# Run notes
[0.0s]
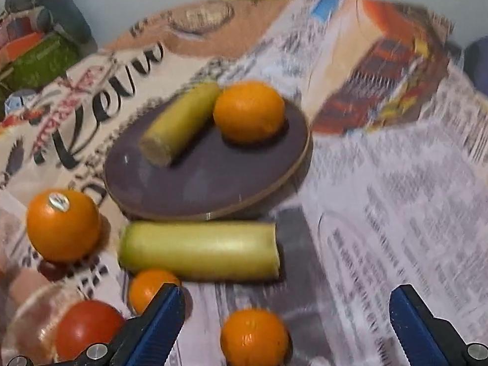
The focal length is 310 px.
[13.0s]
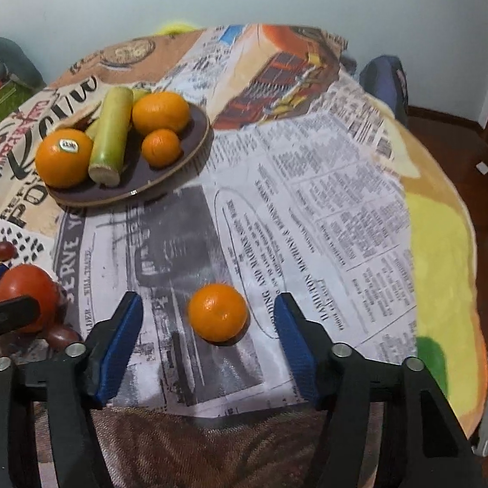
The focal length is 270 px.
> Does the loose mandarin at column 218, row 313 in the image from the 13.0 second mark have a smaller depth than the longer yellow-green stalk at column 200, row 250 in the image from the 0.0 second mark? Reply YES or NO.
YES
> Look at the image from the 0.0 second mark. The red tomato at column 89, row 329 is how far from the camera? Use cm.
12.9 cm
